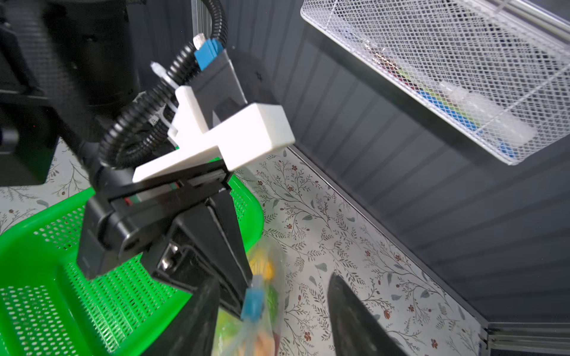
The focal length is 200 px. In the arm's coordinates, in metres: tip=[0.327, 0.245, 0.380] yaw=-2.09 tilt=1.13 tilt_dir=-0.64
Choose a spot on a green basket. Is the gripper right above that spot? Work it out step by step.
Green basket: at (64, 314)
Where the gripper would land: (259, 297)
Error right in the image ≈ -0.254 m
Error up in the image ≈ 0.008 m (as if seen from straight overhead; perspective puts the point's pixel below the landing spot)
Image right, in the arm's axes = (cos(yaw), sin(yaw)) = (cos(-2.09), sin(-2.09)) = (-0.496, -0.868)
Image up, in the arm's axes = (-sin(yaw), cos(yaw)) = (0.868, -0.496)
Move = error right · image right + error up · image up = -0.254 · (-0.496, -0.868) + 0.008 · (0.868, -0.496) = (0.133, 0.217) m
Target = tip + move = (0.327, 0.245) + (0.133, 0.217) = (0.460, 0.462) m
Distance to move = √(0.133² + 0.217²) = 0.255 m
Lined up (within 0.02 m)? 0.255 ≥ 0.02, so no
